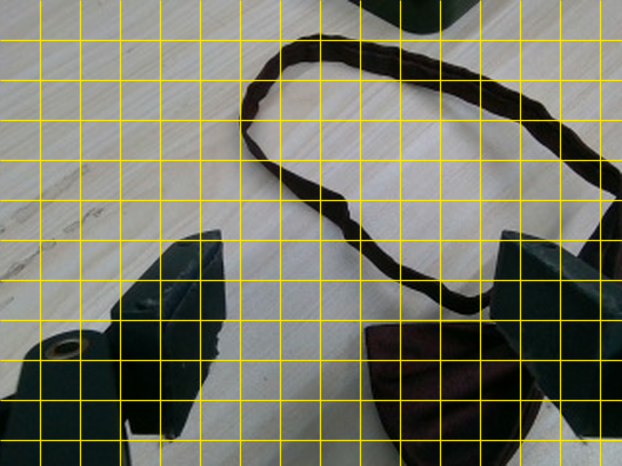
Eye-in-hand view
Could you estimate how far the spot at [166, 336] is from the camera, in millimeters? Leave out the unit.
69
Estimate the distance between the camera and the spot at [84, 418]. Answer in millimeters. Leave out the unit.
53
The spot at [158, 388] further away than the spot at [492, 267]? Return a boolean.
False
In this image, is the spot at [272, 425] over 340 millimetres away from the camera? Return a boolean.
False
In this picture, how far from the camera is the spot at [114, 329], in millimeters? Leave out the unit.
69
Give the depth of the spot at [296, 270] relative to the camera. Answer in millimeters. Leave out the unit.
164
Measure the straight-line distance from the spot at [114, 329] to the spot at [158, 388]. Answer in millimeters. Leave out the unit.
12
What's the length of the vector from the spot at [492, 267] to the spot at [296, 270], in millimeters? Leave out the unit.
75
